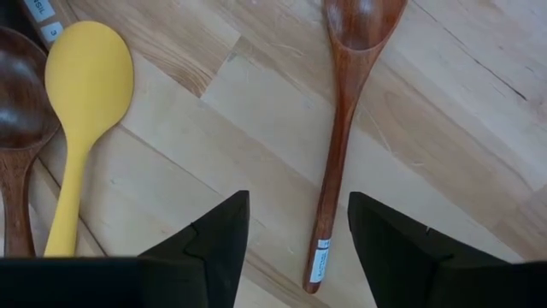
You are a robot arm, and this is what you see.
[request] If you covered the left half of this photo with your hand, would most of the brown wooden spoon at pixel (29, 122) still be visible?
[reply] no
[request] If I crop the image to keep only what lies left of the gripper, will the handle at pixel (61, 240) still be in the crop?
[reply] yes
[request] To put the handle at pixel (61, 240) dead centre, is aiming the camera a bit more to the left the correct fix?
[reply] yes
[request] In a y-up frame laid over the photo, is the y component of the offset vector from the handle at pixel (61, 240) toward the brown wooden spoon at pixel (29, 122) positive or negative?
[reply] positive
